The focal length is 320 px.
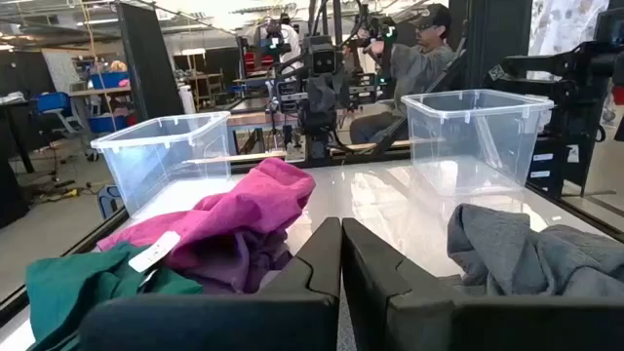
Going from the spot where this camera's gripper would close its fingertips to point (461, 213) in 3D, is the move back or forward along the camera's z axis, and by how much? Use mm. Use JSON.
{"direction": "forward", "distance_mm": 186}

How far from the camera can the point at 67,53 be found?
162.84 inches

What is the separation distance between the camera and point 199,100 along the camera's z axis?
14.405 ft

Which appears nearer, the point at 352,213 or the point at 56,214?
the point at 352,213

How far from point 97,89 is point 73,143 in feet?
2.698

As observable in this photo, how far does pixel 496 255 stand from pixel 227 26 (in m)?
4.604

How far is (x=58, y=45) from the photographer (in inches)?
159.31

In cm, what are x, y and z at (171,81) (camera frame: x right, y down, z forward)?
(-154.5, -104.6, 339.4)

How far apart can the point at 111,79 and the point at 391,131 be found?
15.662 feet

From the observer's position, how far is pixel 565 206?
18.90 inches

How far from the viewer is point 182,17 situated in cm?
410.5

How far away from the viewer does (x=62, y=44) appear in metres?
4.068

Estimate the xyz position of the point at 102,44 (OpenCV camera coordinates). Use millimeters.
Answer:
(-2825, -1790, 4178)

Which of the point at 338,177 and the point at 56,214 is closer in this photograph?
the point at 338,177

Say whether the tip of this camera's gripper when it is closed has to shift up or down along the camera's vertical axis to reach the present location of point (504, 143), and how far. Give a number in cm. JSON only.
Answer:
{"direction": "up", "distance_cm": 7.6}

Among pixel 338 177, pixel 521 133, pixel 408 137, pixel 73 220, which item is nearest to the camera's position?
pixel 521 133

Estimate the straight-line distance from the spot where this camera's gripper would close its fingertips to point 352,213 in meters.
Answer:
0.426

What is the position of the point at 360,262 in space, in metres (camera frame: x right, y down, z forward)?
(0.011, 0.020, 0.076)

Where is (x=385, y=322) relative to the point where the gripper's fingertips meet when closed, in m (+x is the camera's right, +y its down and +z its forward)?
(0.004, 0.009, -0.048)

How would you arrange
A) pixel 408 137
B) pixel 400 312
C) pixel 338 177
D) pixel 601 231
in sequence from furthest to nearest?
pixel 408 137 > pixel 338 177 > pixel 601 231 > pixel 400 312

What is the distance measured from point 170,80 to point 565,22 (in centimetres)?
345.9

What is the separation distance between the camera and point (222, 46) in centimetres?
424.5

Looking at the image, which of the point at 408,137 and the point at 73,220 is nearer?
the point at 408,137

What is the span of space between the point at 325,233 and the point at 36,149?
16.248 ft

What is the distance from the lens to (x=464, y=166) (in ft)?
1.759

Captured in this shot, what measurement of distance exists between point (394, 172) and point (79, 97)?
4970 millimetres

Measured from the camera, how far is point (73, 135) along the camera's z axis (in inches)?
165.42
